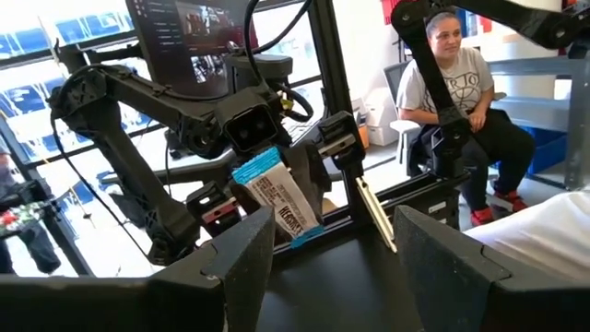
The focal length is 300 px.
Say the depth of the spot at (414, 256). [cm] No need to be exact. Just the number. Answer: 9
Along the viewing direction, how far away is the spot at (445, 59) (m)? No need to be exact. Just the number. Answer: 1.55
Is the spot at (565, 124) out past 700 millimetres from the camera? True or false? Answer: true
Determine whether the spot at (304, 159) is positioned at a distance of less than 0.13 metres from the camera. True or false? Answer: false
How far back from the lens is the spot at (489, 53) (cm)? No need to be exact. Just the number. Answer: 233
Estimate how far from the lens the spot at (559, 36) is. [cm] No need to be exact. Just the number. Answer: 47
